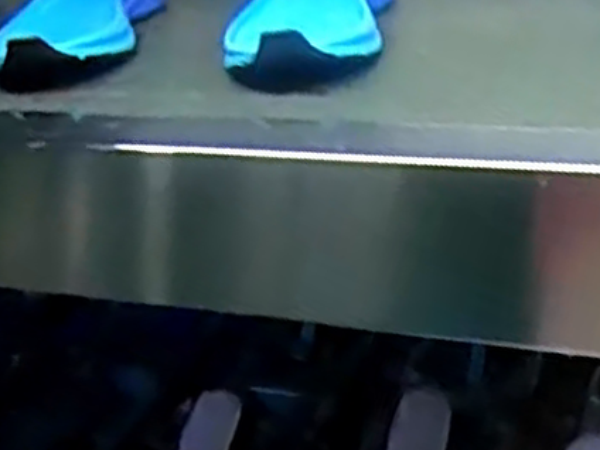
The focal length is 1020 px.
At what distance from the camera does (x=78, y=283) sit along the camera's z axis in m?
0.638

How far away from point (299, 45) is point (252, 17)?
3.75 inches

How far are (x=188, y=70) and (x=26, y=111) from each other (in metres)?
0.142

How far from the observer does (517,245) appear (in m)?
1.002

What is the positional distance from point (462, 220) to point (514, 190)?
63mm

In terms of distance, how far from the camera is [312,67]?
0.557m

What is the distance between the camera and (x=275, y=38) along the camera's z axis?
54.7 centimetres

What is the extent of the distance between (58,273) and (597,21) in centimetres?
38.8

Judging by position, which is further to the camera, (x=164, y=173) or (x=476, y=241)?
(x=476, y=241)

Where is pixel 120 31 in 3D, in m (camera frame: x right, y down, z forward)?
(-0.119, -0.128, 0.678)

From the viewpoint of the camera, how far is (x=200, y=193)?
724 mm

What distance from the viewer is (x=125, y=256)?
0.670 meters

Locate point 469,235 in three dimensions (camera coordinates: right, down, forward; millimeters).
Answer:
(162, 10, 977)

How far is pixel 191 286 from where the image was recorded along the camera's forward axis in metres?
0.761

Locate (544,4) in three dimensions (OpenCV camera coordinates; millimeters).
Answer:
(168, -151, 705)

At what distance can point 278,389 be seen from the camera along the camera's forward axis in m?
1.118

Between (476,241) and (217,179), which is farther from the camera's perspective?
(476,241)

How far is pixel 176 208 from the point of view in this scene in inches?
27.77

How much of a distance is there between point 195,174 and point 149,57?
0.106 meters

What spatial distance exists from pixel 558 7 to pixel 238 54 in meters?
0.243
